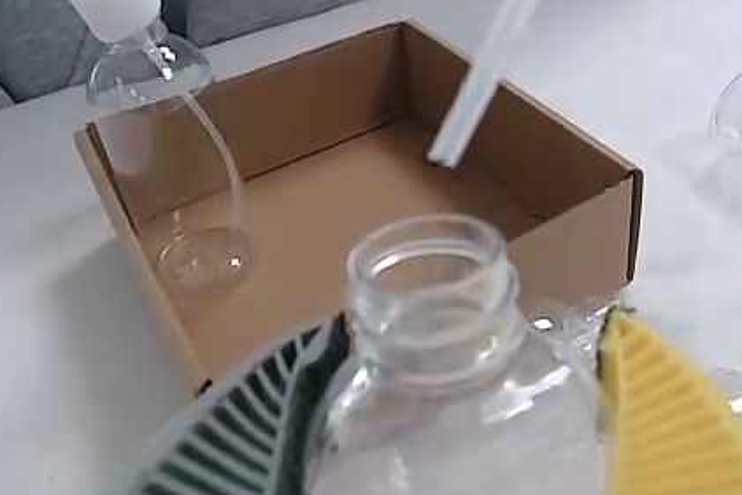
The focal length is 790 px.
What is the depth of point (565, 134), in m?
0.307
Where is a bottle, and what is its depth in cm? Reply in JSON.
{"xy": [148, 67], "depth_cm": 28.1}
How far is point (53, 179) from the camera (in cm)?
42.5
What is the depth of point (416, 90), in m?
0.416
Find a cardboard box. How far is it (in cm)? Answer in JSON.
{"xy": [327, 129], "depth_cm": 40.9}
